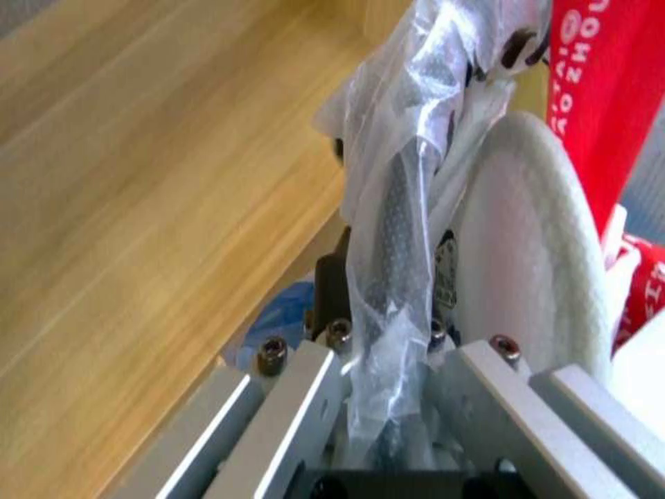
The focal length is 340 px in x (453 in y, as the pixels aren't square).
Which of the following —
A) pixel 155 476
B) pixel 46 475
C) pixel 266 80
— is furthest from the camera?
pixel 266 80

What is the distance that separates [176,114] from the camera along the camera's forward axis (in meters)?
0.371

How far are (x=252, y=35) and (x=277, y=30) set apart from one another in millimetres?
31

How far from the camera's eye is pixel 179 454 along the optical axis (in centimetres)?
6.7

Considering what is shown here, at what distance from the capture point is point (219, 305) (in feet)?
1.053

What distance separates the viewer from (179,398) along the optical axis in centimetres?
29.5

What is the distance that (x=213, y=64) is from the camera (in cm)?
39.3

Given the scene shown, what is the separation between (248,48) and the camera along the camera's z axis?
15.86 inches

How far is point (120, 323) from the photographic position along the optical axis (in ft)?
1.015

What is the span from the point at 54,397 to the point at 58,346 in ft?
0.108

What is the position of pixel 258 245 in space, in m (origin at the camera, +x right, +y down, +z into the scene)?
(-0.073, -0.005, 0.340)

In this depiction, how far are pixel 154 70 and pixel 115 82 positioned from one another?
1.68 inches

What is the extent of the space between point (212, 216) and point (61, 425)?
185 millimetres

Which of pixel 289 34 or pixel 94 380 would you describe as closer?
pixel 94 380

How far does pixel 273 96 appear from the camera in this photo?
0.387m

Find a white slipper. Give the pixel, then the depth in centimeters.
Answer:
(527, 256), 11.5 centimeters

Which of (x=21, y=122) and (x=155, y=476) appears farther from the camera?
(x=21, y=122)

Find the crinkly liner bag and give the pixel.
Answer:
(394, 229)

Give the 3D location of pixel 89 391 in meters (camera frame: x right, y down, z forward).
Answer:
(-0.211, 0.091, 0.292)
